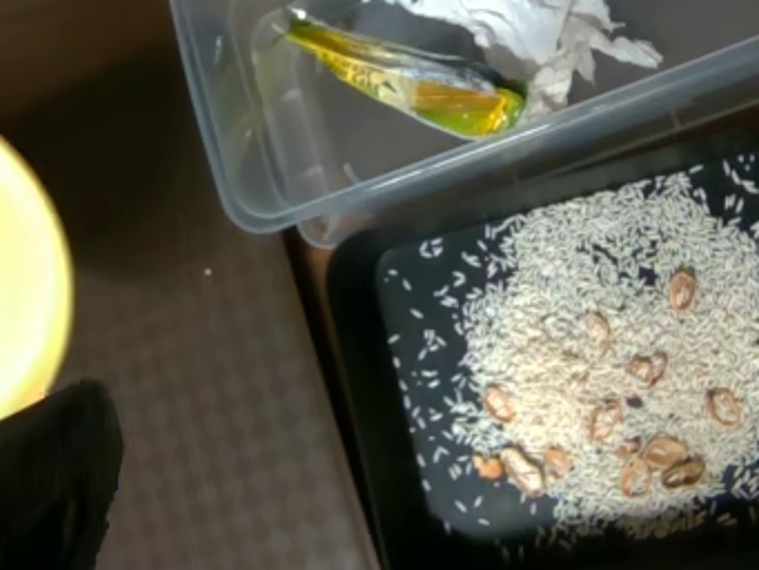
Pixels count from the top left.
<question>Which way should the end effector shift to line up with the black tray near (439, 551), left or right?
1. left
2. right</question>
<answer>1</answer>
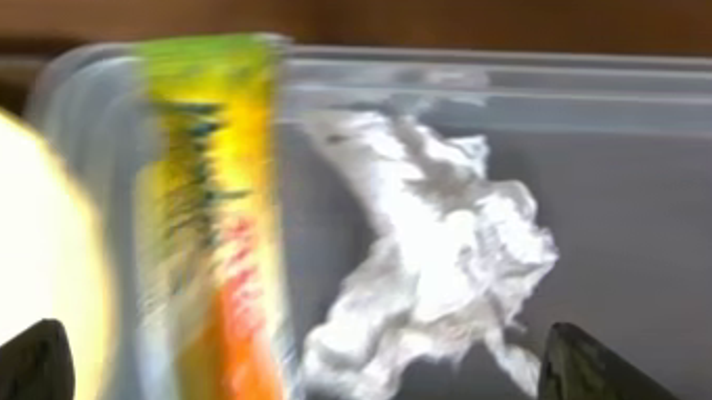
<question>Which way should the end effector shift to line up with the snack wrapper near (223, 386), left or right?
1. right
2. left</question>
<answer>2</answer>
